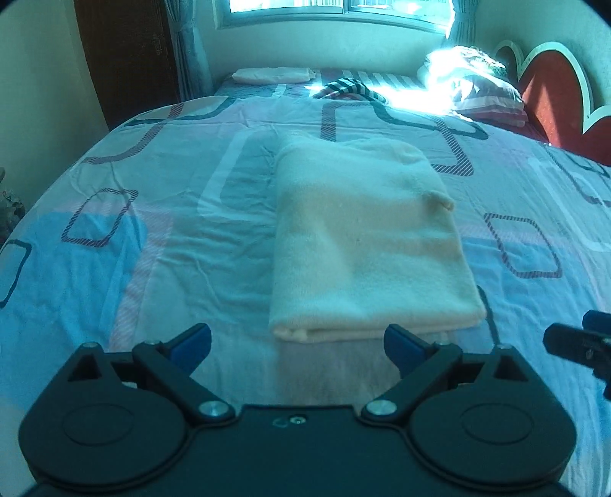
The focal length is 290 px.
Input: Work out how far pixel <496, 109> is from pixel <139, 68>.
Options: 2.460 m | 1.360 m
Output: 2.460 m
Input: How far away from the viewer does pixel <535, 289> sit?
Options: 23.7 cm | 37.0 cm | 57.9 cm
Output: 23.7 cm
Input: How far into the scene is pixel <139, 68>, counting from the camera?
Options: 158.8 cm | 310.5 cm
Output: 158.8 cm
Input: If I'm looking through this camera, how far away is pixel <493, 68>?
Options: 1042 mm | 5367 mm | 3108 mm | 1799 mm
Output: 1042 mm
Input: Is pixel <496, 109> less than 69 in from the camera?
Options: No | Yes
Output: Yes
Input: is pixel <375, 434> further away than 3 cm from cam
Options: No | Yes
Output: Yes
